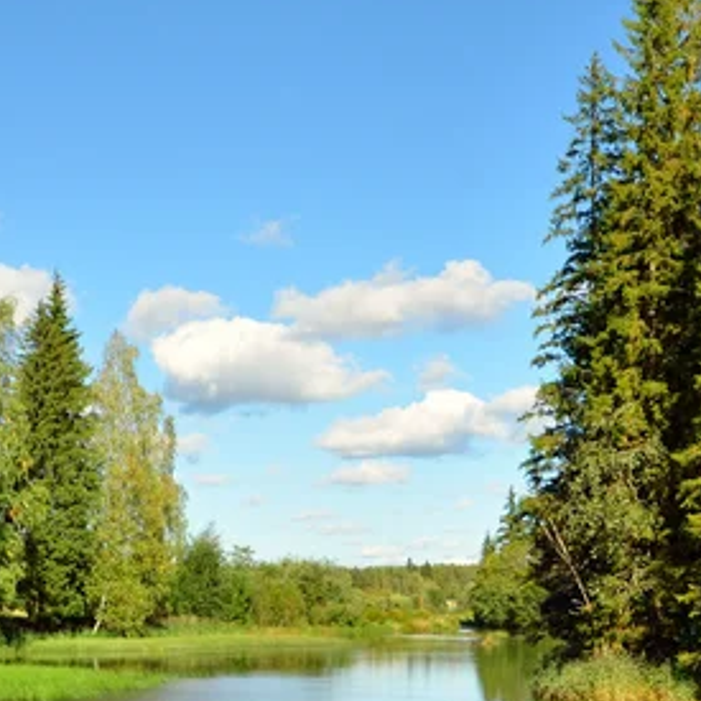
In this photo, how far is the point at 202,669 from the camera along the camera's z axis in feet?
179

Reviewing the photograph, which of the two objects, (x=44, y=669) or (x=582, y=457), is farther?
(x=44, y=669)

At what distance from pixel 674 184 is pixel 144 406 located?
41982 millimetres

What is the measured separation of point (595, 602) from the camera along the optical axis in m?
36.9

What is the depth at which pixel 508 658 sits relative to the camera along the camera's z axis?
69801 mm

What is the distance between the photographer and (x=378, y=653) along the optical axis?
77.0m

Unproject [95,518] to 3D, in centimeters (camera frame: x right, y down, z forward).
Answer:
(-1406, 928, 6389)

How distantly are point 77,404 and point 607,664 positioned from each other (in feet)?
123

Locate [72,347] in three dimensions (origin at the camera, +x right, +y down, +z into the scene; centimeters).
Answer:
(-1535, -11, 6474)

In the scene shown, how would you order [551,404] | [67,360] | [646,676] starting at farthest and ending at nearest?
[67,360] → [551,404] → [646,676]

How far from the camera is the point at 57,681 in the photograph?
3976 cm

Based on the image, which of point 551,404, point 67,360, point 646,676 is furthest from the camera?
point 67,360

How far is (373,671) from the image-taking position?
5850cm

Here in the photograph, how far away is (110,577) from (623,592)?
3896cm

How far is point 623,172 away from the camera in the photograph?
133 feet

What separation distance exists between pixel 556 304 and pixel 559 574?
401 inches

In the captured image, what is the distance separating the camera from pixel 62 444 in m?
62.8

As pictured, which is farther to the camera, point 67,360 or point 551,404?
point 67,360

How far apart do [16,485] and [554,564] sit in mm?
32615

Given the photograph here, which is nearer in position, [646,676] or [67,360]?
[646,676]

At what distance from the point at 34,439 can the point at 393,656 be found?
27.2 metres

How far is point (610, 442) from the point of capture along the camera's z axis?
119 feet

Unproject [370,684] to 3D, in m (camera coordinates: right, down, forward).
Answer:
(0.88, 14.31, 49.55)
